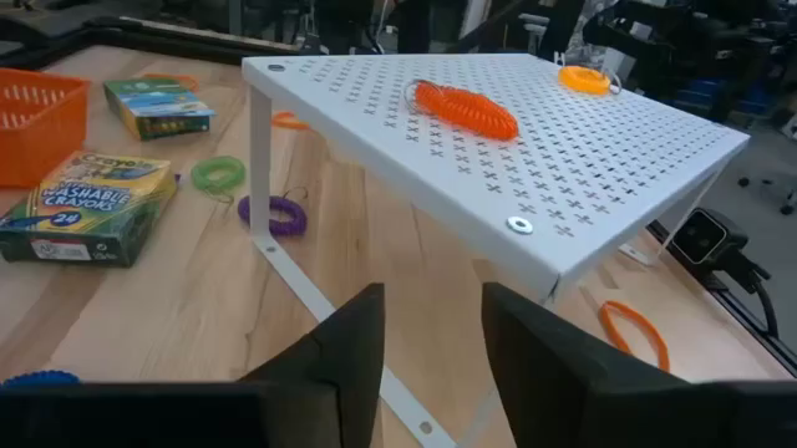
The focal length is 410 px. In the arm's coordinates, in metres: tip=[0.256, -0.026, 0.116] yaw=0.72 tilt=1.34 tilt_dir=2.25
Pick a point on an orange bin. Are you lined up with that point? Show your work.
Orange bin: at (40, 143)
Where the gripper would land if lowered vertically: below the image
Error right in the image ~ -0.278 m
Error up in the image ~ 0.211 m
Image right, in the arm's axes = (cos(yaw), sin(yaw)) = (cos(0.72), sin(0.72)) = (0.752, 0.659)
Image up, in the arm's axes = (-sin(yaw), cos(yaw)) = (-0.659, 0.752)
Move = error right * image right + error up * image up = -0.278 * (0.752, 0.659) + 0.211 * (-0.659, 0.752) = (-0.348, -0.025) m
Target = tip + move = (0.256, -0.026) + (-0.348, -0.025) = (-0.092, -0.051) m
Length of the move = sqrt((-0.348)**2 + (-0.025)**2) = 0.349 m
Lined up (within 0.02 m)? 0.349 >= 0.02, so no
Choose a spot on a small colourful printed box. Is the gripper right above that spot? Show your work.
Small colourful printed box: at (84, 218)
Where the gripper would land if lowered vertically: below the image
Error right in the image ~ -0.203 m
Error up in the image ~ 0.138 m
Image right, in the arm's axes = (cos(yaw), sin(yaw)) = (cos(0.72), sin(0.72)) = (0.752, 0.659)
Image up, in the arm's axes = (-sin(yaw), cos(yaw)) = (-0.659, 0.752)
Move = error right * image right + error up * image up = -0.203 * (0.752, 0.659) + 0.138 * (-0.659, 0.752) = (-0.244, -0.030) m
Target = tip + move = (0.256, -0.026) + (-0.244, -0.030) = (0.012, -0.056) m
Length of the move = sqrt((-0.244)**2 + (-0.030)**2) = 0.246 m
Lined up (within 0.02 m)? 0.246 >= 0.02, so no
